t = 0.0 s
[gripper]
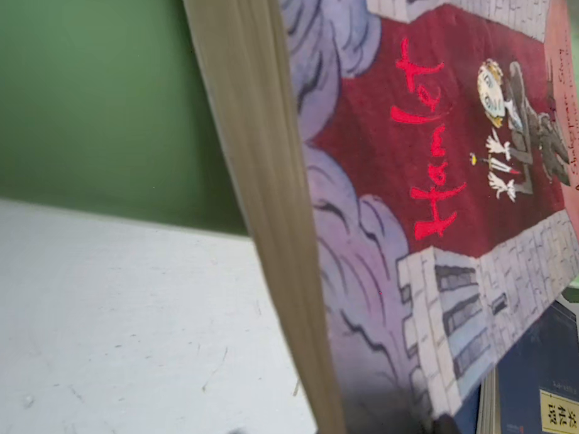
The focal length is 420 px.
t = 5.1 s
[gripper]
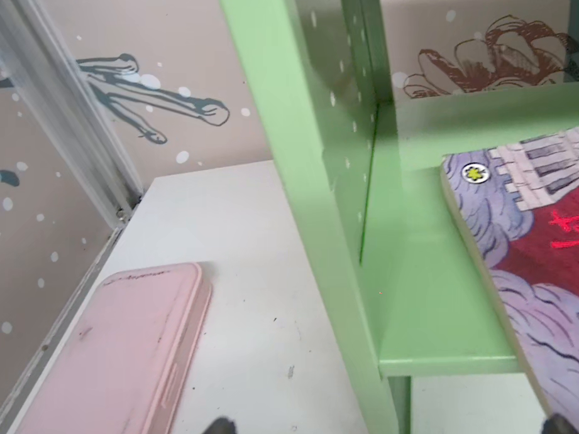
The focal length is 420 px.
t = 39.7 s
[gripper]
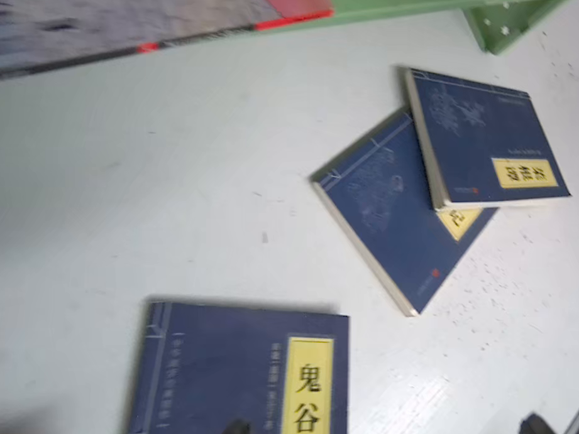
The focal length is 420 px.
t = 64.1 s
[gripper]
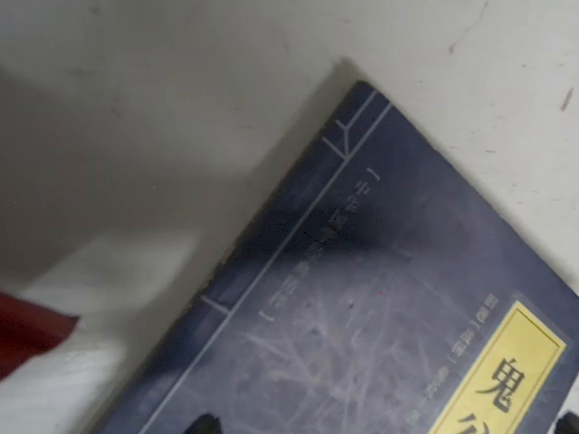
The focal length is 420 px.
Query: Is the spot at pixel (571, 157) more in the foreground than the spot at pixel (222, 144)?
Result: no
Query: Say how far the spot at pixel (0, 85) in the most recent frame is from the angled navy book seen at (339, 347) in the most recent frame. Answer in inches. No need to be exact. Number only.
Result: 4
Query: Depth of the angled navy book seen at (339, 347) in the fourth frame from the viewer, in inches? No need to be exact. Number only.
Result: 5
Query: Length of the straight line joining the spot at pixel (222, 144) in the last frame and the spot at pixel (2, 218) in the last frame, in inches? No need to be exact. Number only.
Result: 2
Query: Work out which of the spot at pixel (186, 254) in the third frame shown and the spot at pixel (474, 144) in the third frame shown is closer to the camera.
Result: spot at pixel (186, 254) in the third frame shown
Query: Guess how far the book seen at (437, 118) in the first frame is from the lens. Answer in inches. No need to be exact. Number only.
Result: 5
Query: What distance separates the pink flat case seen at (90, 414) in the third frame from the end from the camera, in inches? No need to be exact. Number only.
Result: 12
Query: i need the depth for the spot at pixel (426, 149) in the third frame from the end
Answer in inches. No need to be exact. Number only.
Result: 10
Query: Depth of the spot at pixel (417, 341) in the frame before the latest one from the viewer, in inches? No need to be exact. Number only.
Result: 13
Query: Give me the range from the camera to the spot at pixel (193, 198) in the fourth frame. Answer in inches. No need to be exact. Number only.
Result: 5
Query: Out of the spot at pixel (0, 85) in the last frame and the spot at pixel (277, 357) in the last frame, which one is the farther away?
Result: spot at pixel (277, 357) in the last frame
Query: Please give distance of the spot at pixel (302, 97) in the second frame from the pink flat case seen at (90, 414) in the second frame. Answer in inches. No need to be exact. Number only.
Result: 11
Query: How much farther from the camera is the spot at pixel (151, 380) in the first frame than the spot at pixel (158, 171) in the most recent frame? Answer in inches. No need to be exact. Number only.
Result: 4
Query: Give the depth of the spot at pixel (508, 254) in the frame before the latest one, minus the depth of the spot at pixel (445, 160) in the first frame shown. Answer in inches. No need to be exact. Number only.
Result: 11
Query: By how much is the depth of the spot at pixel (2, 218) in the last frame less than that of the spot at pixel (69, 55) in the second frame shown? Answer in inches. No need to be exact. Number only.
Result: 15
